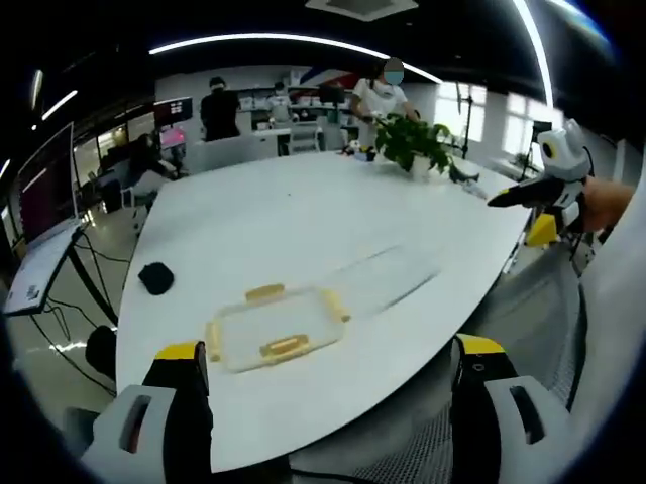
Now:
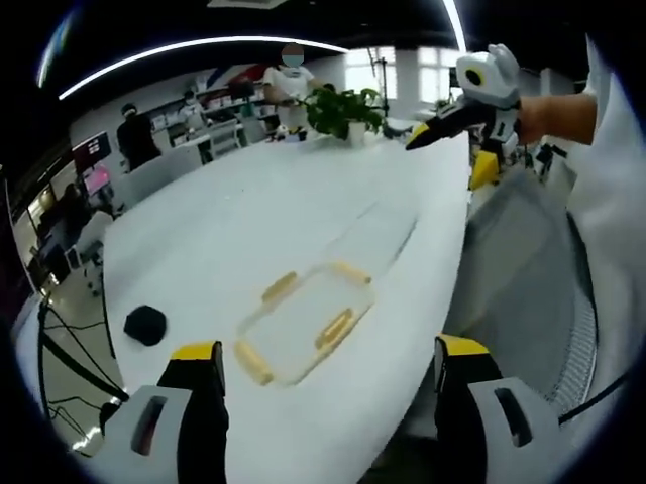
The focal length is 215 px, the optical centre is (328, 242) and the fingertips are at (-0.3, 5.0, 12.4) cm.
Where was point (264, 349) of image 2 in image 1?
[226, 336]
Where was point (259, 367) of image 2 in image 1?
[215, 347]
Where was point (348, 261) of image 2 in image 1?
[339, 294]
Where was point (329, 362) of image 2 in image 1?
[271, 371]
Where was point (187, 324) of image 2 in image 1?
[186, 290]
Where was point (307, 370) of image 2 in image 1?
[248, 368]
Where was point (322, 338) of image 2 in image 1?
[267, 348]
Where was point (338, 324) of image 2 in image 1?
[287, 343]
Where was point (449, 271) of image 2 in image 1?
[435, 343]
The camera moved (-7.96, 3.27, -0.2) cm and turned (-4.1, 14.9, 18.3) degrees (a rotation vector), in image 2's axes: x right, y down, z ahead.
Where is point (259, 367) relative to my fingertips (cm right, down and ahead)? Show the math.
In image 1: (215, 347)
Lens distortion: too large to triangulate
Depth ≈ 21.0 cm
Right of the camera ≈ -8.0 cm
Down from the camera ≈ 14.6 cm
Offset = (right, down, depth) − fingertips = (-8.0, 14.6, 21.0) − (-0.3, 5.0, 12.4) = (-7.7, 9.6, 8.6) cm
Between the fingers? no
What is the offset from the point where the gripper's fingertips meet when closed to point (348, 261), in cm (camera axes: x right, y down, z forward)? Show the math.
In image 1: (339, 294)
Lens distortion: small
Without the rotation = (339, 294) rotated by (4.1, -14.9, -18.3) degrees = (297, 281)
Parallax in x = 297 − 348 = -51 px
Pixels from centre = 297 − 328 = -31 px
Depth = (focal length × move right − pixels from centre × move ahead) ÷ parallax = (215 × (-7.96) − (-31) × (-0.2)) ÷ (-51) = (-1711.4 − 6.2) ÷ (-51) = -1717.6 ÷ (-51) = 33.7 cm
Right of the camera = (x − centre x) × depth ÷ focal length = (348 − 328) × 33.7 ÷ 215 = 3.1 cm
Down from the camera = (y − centre y) × depth ÷ focal length = (261 − 242) × 33.7 ÷ 215 = 3.0 cm
Offset = (right, down, depth) − fingertips = (3.1, 3.0, 33.7) − (-0.3, 5.0, 12.4) = (3.4, -2.0, 21.3) cm
Between the fingers? no
